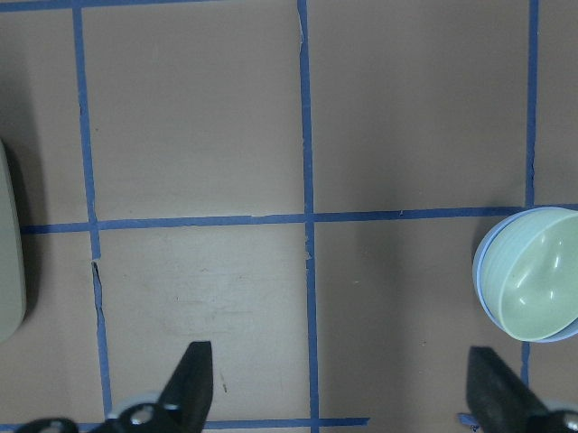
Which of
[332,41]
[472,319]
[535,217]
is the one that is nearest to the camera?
[535,217]

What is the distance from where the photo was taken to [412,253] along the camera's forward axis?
0.46 m

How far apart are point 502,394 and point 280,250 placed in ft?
1.16

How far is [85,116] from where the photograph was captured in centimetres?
45.6

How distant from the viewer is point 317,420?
0.48 m

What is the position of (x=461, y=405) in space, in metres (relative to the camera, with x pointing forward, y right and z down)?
(0.479, 0.195, 0.215)

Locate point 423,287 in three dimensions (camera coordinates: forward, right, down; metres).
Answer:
(0.466, 0.147, 0.077)

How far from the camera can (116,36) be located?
44.6 centimetres

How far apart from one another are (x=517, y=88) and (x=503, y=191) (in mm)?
109

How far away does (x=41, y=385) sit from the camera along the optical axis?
0.49m

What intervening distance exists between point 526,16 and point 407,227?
0.25 meters

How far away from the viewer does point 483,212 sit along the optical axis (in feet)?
1.50

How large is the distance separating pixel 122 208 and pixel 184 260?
0.09m

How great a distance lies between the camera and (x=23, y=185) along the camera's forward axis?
464 mm

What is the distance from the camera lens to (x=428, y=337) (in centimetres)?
47.2

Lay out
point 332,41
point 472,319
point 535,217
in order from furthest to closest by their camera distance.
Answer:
1. point 472,319
2. point 332,41
3. point 535,217

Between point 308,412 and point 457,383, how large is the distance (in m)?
0.17

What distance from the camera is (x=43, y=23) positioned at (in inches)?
17.56

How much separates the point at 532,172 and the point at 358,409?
1.075 ft

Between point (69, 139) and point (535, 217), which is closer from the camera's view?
point (535, 217)

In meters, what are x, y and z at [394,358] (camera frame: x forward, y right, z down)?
(0.475, 0.117, 0.159)
